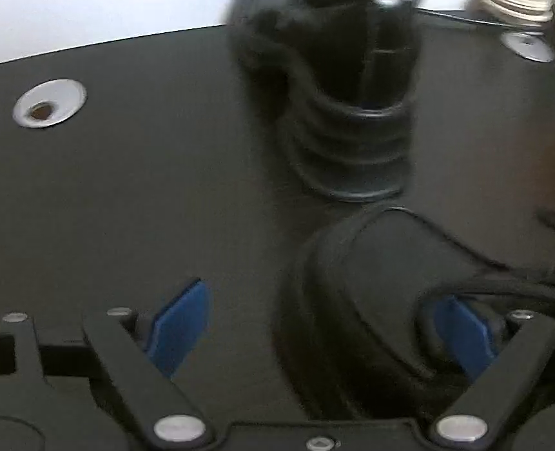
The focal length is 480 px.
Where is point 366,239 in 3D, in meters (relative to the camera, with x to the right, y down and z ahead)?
(0.038, 0.006, 0.207)

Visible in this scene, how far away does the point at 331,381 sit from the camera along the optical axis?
19.8cm

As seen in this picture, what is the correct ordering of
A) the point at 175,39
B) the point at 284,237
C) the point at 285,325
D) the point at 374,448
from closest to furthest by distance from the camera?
the point at 374,448 → the point at 285,325 → the point at 284,237 → the point at 175,39

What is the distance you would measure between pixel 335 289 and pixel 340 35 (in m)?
0.132

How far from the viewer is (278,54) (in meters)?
0.338

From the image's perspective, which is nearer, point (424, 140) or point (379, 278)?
point (379, 278)

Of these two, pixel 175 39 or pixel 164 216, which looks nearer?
pixel 164 216

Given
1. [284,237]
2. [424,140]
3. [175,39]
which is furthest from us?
[175,39]

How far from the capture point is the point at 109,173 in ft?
0.999

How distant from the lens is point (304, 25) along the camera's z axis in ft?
0.819

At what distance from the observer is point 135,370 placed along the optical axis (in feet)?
0.257

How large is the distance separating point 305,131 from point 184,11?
8.51 inches

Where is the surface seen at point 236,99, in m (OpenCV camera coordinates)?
(-0.032, -0.096, 0.359)

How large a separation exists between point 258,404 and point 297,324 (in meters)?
0.044

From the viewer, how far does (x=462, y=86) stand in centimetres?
38.8

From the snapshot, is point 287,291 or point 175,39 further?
point 175,39

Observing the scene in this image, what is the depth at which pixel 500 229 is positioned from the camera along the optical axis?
289mm

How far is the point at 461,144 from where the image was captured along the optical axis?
1.111ft

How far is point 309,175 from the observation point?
0.982 ft

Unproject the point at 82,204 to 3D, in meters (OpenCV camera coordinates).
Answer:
(-0.123, -0.011, 0.287)

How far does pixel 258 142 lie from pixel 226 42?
5.41 inches

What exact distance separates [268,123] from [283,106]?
2.3cm

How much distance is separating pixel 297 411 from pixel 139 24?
0.363 meters
